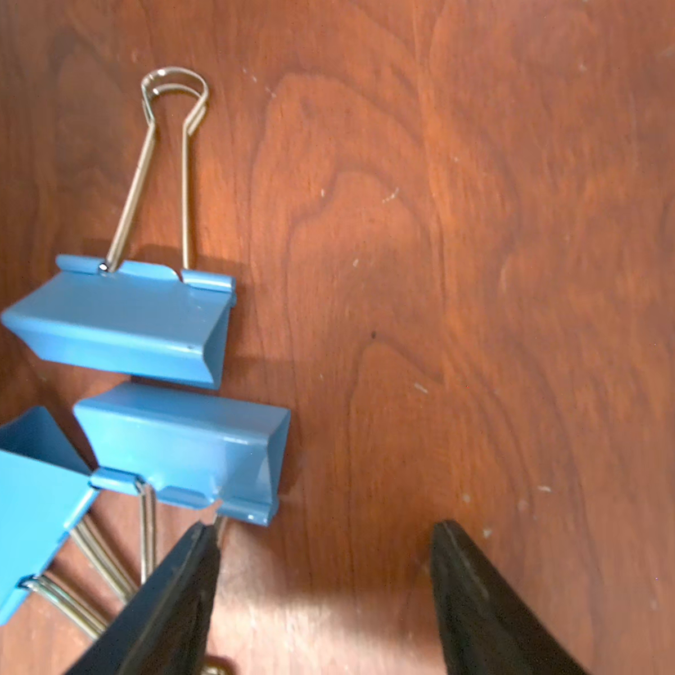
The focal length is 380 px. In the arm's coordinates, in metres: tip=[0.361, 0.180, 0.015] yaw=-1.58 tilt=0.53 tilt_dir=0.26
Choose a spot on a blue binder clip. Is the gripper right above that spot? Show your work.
Blue binder clip: at (116, 317)
Where the gripper would land: (333, 535)
Offset right in the image: about -0.053 m
Offset up in the image: about 0.054 m
Image right, in the arm's axes = (cos(yaw), sin(yaw)) = (cos(-1.58), sin(-1.58)) = (-0.009, -1.000)
Image up, in the arm's axes = (-sin(yaw), cos(yaw)) = (1.000, -0.009)
Move = offset right * image right + offset up * image up = -0.053 * (-0.009, -1.000) + 0.054 * (1.000, -0.009) = (0.054, 0.053) m
New position = tip + move = (0.361, 0.180) + (0.054, 0.053) = (0.415, 0.233) m
Length of the move = sqrt(0.054^2 + 0.053^2) = 0.076 m
Lined up (within 0.02 m)? 0.076 >= 0.02, so no
